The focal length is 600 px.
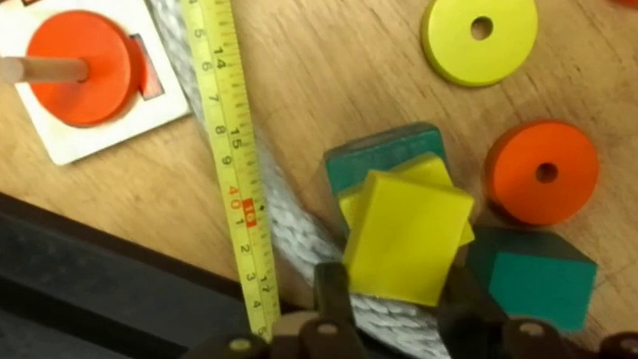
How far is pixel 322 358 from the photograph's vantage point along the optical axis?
113 millimetres

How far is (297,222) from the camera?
212 mm

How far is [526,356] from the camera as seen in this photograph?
0.116 m

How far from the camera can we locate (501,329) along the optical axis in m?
0.131

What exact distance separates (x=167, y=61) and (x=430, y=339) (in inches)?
5.35

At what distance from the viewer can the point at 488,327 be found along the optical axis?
0.438 feet

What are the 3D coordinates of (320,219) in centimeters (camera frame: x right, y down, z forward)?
(0.0, 1.5, 22.4)

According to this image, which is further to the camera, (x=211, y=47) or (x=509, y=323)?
(x=211, y=47)

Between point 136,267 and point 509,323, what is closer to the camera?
point 509,323

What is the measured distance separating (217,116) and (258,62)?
0.113ft

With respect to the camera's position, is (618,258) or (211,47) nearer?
(211,47)

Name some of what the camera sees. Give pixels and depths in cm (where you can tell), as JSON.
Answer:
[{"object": "dark green block", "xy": [384, 157], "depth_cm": 19.1}, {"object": "orange ring", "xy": [542, 174]}, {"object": "yellow block", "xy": [410, 240], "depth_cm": 16.5}]

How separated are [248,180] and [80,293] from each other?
81mm

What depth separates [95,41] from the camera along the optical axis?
0.636ft

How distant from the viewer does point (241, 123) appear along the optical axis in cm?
19.4

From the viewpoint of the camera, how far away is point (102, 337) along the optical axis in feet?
0.728

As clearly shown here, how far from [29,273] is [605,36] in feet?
0.725

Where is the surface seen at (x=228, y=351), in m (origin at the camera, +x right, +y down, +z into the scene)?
(-0.018, 0.033, 0.113)
